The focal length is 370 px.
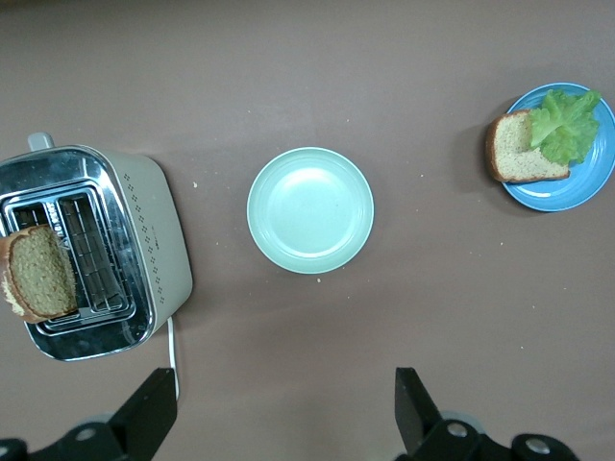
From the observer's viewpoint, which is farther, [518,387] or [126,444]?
[518,387]

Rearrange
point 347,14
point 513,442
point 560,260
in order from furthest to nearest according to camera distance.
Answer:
point 560,260 → point 347,14 → point 513,442

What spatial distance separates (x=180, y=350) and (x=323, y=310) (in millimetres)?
254

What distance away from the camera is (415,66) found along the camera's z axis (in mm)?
581

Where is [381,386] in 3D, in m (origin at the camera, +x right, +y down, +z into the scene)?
(0.124, 0.268, 0.654)

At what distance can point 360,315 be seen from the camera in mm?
635

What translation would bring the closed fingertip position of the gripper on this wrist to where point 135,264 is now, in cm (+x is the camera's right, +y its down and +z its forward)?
(-19.3, -2.7, 26.7)

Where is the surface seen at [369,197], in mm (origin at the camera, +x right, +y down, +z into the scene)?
(92, -59, 586)

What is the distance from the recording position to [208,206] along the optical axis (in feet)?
1.975

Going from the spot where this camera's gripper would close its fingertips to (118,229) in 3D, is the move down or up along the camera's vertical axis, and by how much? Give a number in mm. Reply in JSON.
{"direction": "up", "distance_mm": 69}

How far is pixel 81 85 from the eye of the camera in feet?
1.871

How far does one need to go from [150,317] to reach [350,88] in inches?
17.22

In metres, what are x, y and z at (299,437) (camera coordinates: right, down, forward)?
(-0.020, 0.364, 0.664)

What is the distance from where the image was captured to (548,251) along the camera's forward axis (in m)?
0.628

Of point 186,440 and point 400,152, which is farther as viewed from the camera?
point 186,440

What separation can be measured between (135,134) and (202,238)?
0.631 feet

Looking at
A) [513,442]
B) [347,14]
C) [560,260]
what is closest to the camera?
[513,442]

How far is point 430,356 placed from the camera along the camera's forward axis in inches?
25.54

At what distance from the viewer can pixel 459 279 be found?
0.631m

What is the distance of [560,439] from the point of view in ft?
2.222

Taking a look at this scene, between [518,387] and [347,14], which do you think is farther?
[518,387]

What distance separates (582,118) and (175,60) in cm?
63.3

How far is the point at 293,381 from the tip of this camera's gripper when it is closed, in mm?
522

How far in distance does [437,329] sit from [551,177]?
1.010ft

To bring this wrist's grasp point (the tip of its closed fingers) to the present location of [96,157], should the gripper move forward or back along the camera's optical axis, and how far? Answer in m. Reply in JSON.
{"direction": "forward", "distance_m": 0.248}

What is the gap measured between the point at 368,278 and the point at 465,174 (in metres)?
0.233

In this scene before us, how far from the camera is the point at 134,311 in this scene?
1.436ft
